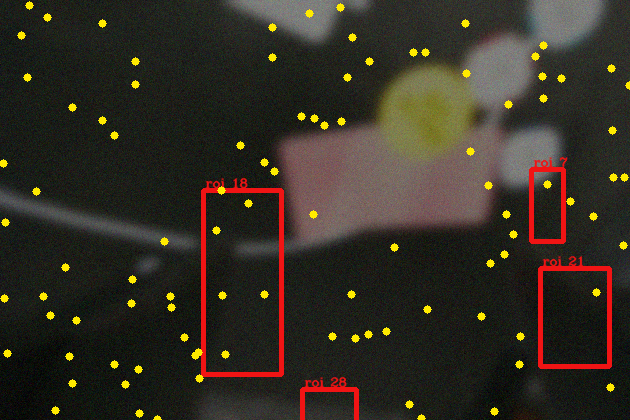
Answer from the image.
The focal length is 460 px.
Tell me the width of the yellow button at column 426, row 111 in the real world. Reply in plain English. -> Around 5.2 cm across.
